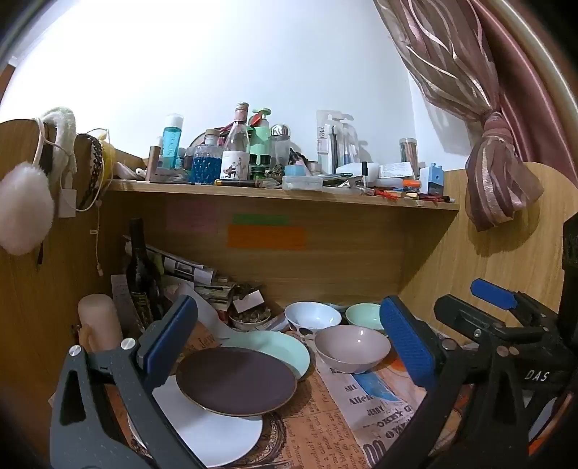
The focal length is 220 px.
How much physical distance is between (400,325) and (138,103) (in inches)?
31.15

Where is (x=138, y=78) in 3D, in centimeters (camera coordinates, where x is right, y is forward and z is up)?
(-49.7, 46.5, 50.8)

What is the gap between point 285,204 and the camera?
0.57 meters

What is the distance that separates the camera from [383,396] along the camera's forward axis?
280 millimetres

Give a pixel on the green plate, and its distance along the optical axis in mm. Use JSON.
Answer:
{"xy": [285, 346], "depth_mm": 446}

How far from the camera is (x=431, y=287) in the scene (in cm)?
48.5

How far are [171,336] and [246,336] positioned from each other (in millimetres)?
437

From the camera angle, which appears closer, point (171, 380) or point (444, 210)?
point (171, 380)

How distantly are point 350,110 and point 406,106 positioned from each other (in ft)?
0.76

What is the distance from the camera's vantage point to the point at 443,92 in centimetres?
31.0

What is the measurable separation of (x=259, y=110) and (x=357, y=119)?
0.30 metres

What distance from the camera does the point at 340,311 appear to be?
1.965ft

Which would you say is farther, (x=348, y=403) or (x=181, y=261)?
(x=181, y=261)

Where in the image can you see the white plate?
(213, 433)

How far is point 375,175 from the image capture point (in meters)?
0.44

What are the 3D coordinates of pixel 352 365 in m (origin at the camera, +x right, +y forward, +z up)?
(0.109, 0.323, -0.230)

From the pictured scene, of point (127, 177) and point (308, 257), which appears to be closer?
point (127, 177)

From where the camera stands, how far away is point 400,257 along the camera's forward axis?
63.3 centimetres

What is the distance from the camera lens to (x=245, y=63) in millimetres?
516

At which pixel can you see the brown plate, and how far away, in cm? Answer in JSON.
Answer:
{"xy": [237, 381], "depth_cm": 30.2}
